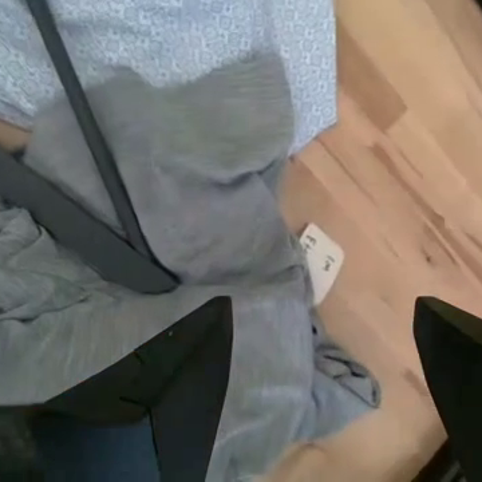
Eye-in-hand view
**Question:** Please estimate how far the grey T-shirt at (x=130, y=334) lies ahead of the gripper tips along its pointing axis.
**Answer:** 102 mm

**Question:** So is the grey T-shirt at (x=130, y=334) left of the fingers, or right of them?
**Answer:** Left

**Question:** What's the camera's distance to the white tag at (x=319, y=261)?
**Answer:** 299 mm

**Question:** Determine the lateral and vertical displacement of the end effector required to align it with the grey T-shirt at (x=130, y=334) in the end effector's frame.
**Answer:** Left by 93 mm, down by 72 mm

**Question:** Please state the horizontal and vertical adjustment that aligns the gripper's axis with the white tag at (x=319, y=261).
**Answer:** Right by 12 mm, down by 63 mm

